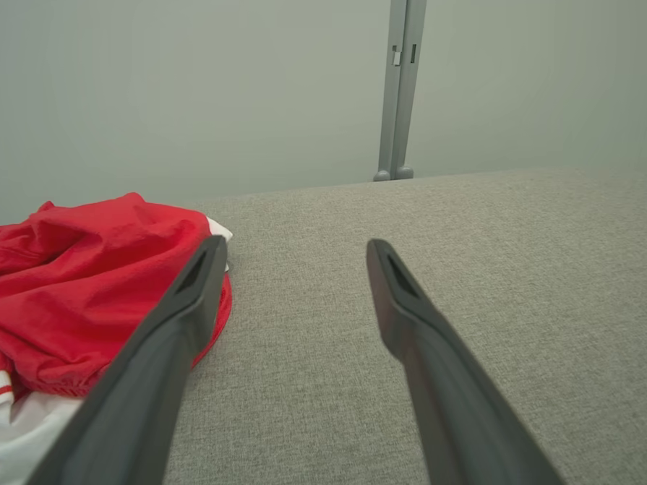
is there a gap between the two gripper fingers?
Yes, they're open

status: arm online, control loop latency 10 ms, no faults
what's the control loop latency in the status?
The control loop latency is 10 ms.

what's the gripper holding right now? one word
Nothing

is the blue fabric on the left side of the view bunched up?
The bunched fabric on the left is red, not blue.

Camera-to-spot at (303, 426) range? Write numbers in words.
eight inches

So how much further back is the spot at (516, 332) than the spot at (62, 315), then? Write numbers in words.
three inches

